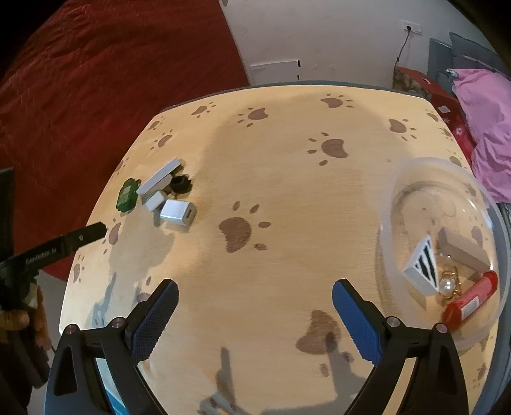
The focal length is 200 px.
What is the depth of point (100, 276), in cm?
25.5
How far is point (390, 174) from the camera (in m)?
0.207
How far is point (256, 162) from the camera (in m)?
0.269
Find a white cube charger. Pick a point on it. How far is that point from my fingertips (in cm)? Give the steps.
Where the fingertips would meet: at (258, 279), depth ≈ 12.9 cm
White cube charger: at (179, 212), depth ≈ 23.6 cm
Forward = object depth − fingertip depth = 23.6 − 12.9 = 10.7 cm
Right of the fingertips ≈ -9.8 cm
Down from the fingertips ≈ -5.3 cm
Distance = √(forward² + right² + down²) = √(10.7² + (-9.8)² + (-5.3)²) = 15.4 cm
